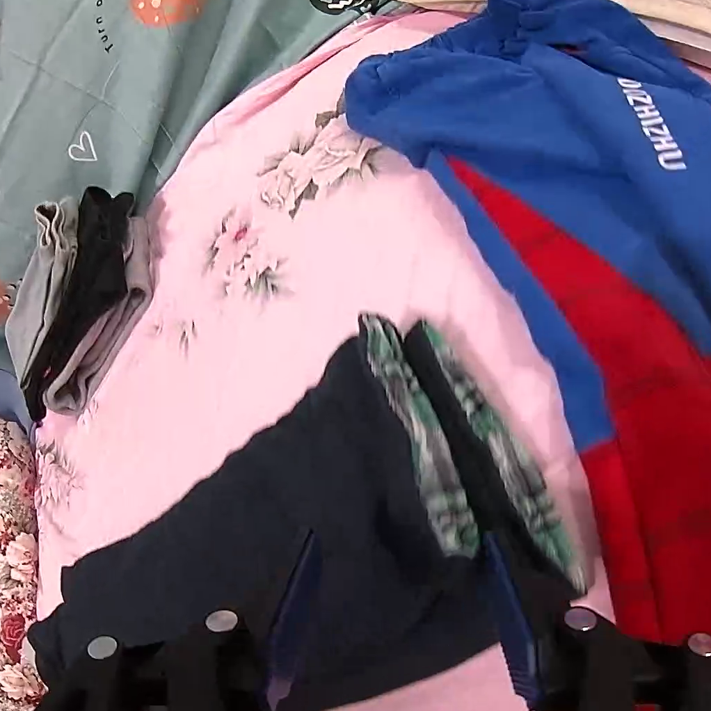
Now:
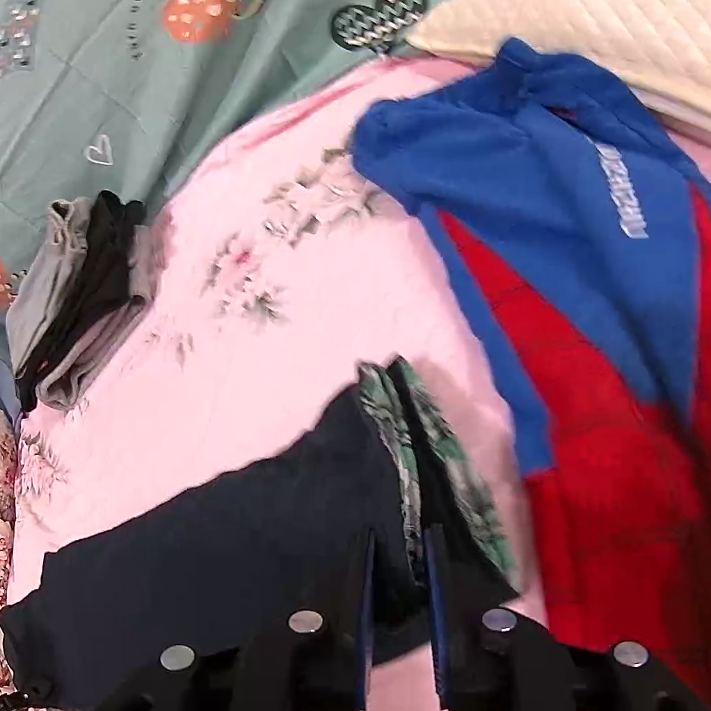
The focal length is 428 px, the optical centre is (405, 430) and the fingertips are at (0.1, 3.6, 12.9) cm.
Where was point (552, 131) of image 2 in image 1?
[563, 67]
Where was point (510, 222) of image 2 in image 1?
[530, 164]
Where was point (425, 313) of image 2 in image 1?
[444, 268]
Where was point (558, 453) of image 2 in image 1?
[615, 420]
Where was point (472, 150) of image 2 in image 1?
[477, 93]
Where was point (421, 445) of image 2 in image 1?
[453, 419]
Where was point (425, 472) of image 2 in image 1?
[462, 454]
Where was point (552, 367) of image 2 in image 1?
[597, 319]
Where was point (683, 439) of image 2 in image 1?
out of view
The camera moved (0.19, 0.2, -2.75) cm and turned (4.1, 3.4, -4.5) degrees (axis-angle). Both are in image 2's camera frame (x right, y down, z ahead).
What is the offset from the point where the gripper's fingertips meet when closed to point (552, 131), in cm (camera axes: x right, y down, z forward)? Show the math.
In image 1: (563, 67)
Lens distortion: too large to triangulate
Depth ≈ 21.6 cm
Right of the camera ≈ 9.5 cm
Down from the camera ≈ -19.4 cm
From the fingertips = (right, down, depth) - fingertips = (9.5, -19.4, 21.6) - (0.1, 3.6, 12.9) = (9.4, -23.0, 8.7) cm
Between the fingers? no
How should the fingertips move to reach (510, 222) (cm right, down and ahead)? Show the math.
In image 1: (530, 164)
Lens distortion: too large to triangulate
Depth ≈ 21.8 cm
Right of the camera ≈ 6.0 cm
Down from the camera ≈ -11.8 cm
From the fingertips = (right, down, depth) - fingertips = (6.0, -11.8, 21.8) - (0.1, 3.6, 12.9) = (5.9, -15.4, 8.9) cm
Between the fingers? no
